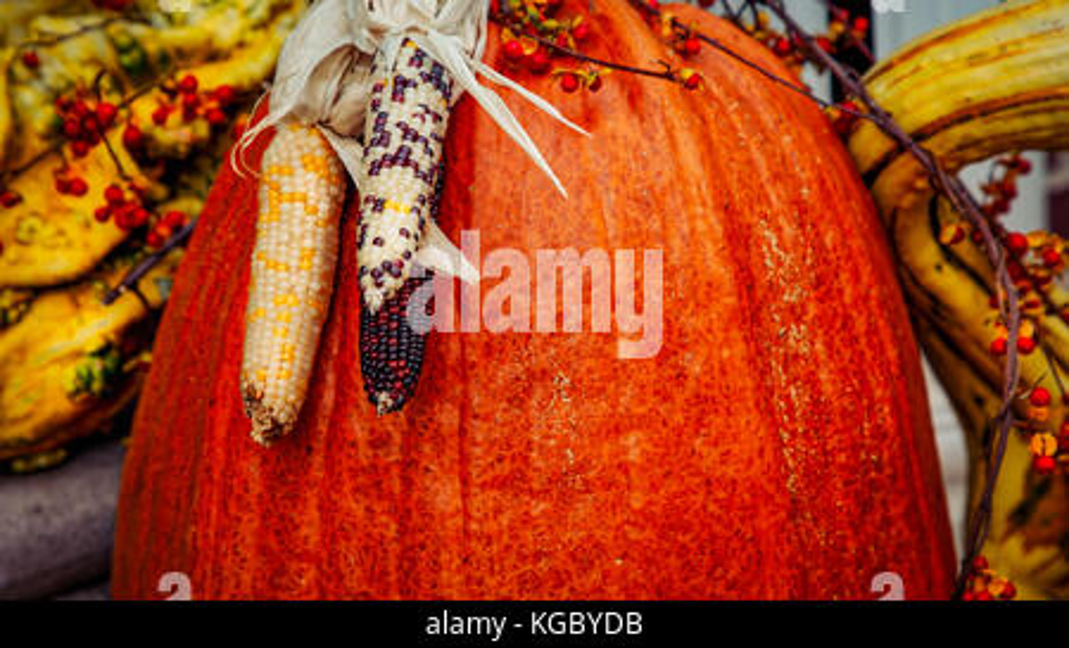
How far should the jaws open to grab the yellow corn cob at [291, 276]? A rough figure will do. 34 mm.
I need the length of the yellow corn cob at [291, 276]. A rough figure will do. 140 mm.
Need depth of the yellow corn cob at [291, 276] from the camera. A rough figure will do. 496 mm.
